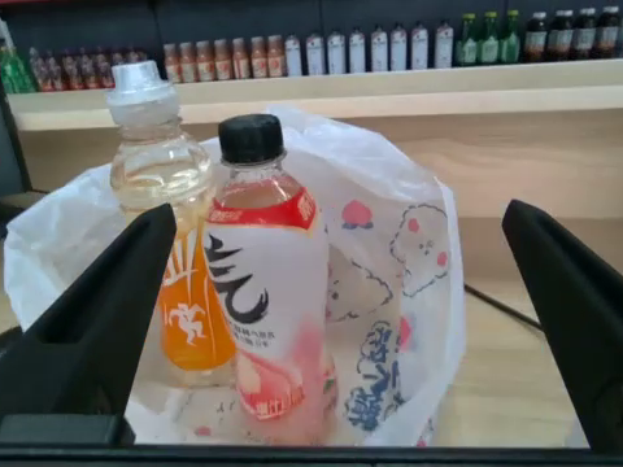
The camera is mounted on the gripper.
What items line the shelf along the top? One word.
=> Bottles
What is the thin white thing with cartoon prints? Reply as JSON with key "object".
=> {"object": "plastic bag"}
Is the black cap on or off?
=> The black cap is screwed on.
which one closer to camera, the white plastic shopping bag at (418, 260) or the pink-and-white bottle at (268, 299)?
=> The nearer one is the pink-and-white bottle.
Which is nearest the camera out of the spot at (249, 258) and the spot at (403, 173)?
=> The spot at (249, 258), I think.
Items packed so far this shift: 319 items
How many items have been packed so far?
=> 319 items
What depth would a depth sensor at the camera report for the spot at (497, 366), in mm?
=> I'd estimate 326mm.
